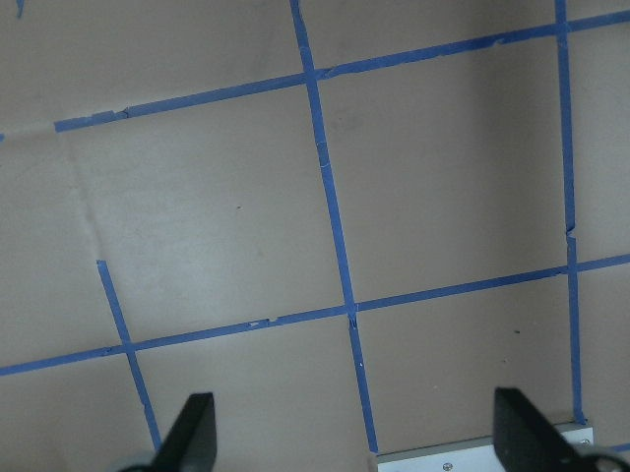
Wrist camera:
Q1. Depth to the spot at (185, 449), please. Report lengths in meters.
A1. 0.115 m

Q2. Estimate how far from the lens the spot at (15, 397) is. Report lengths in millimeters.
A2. 514 mm

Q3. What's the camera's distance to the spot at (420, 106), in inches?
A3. 17.3 in

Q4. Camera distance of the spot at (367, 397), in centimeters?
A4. 51.9 cm

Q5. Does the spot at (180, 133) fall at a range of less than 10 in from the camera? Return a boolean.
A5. False

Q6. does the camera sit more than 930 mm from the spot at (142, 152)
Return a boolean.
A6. False

